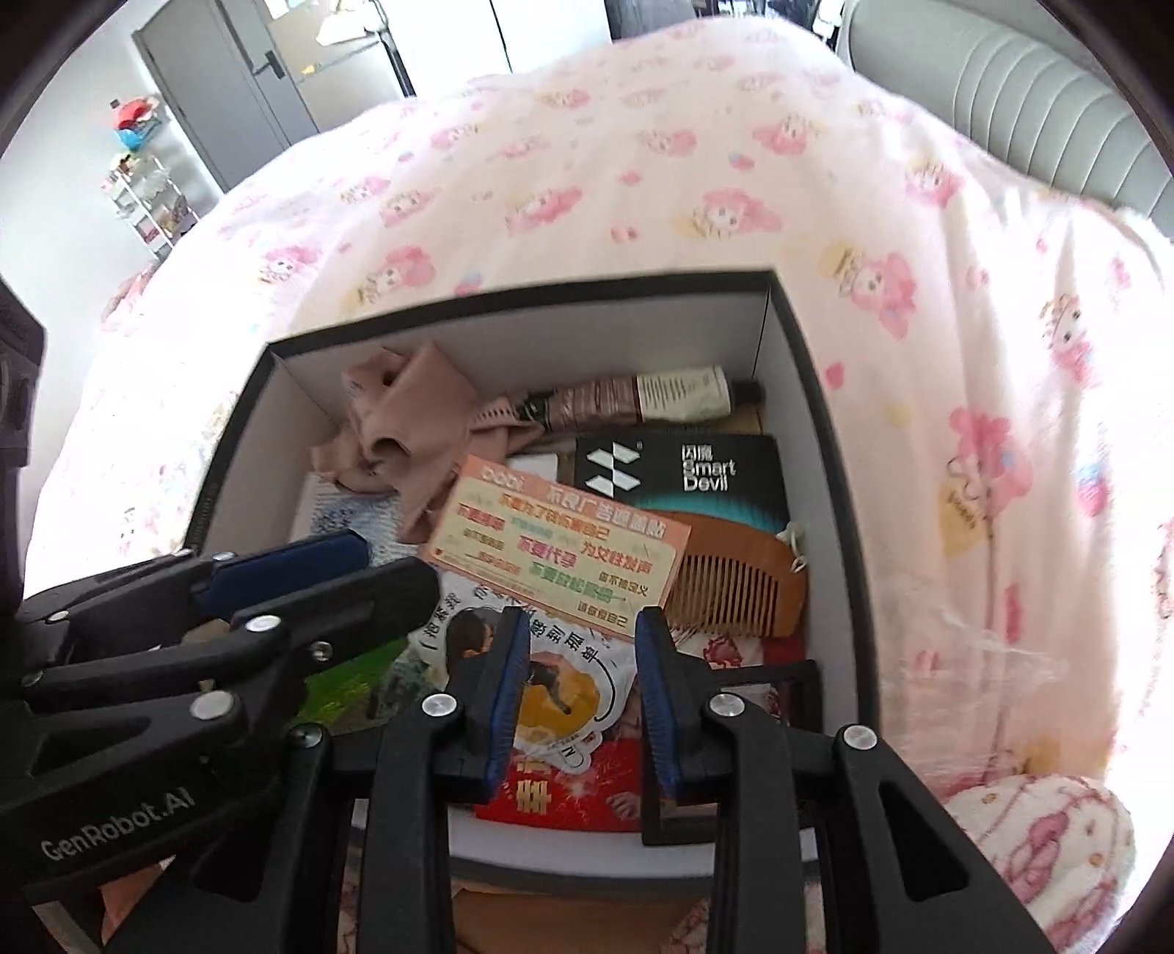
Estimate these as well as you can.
For grasp planning: is the width of the orange printed card more than 100 millimeters? Answer: No.
Imagine sliding the wooden comb at (735, 584) to where the orange printed card at (588, 558) is: how far left/right, up/down and forward/back does it go, by the camera's axes? Answer: Left: 61 millimeters; up: 11 millimeters; forward: 12 millimeters.
